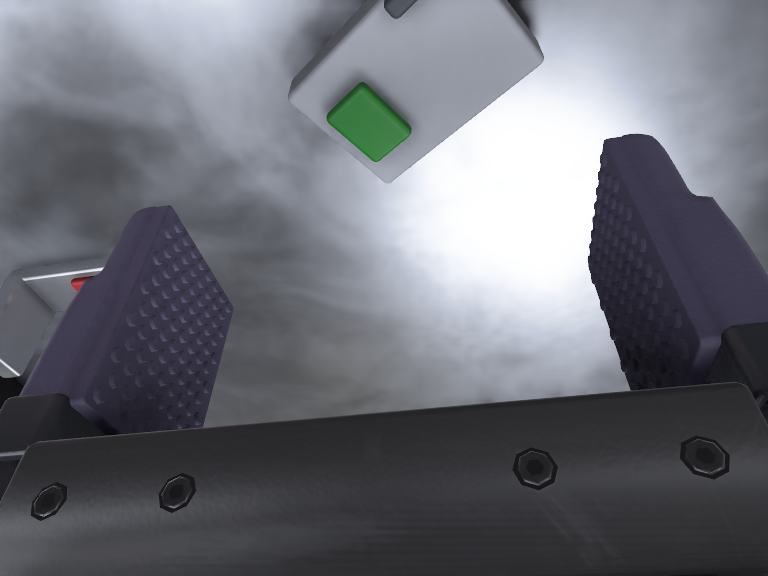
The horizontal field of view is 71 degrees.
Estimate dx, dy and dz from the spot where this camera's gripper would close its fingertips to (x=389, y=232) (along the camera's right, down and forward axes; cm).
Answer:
(0.1, -1.2, 10.4)

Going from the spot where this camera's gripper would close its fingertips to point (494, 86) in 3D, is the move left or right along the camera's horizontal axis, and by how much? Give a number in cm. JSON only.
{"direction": "right", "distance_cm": 3.3}

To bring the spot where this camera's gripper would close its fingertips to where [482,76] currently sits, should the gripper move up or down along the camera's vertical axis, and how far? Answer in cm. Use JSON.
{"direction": "up", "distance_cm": 5.3}

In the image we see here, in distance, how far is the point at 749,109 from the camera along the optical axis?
0.624ft

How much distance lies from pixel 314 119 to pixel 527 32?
71 millimetres

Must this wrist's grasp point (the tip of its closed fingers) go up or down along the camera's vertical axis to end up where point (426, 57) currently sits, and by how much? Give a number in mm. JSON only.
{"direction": "up", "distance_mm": 57}

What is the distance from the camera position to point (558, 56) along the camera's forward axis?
17.7 cm

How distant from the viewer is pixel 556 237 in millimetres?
236

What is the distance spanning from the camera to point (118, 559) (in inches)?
2.46

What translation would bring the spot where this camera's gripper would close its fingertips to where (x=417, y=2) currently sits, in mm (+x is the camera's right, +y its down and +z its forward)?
(8, -68, 21)

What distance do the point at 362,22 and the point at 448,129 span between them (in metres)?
0.044

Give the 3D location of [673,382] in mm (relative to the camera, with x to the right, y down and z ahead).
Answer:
(46, 15, 86)

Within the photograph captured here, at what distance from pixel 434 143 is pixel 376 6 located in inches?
1.90

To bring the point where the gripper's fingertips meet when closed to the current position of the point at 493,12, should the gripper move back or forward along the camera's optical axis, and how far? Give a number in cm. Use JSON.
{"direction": "forward", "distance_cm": 2.3}

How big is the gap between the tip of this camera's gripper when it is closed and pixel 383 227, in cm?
10.3

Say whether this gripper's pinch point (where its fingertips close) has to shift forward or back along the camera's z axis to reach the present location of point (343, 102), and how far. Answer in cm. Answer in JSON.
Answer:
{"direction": "forward", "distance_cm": 4.0}

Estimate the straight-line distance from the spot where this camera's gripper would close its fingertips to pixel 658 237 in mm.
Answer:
61

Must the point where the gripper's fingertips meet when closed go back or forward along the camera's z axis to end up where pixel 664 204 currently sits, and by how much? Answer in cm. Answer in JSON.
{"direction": "back", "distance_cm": 3.8}

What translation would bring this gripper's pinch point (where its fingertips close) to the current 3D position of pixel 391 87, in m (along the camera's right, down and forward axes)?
(0.001, -0.051, 0.040)

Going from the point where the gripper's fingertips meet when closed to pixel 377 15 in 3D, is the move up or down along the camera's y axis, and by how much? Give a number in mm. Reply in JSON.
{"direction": "up", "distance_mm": 66}
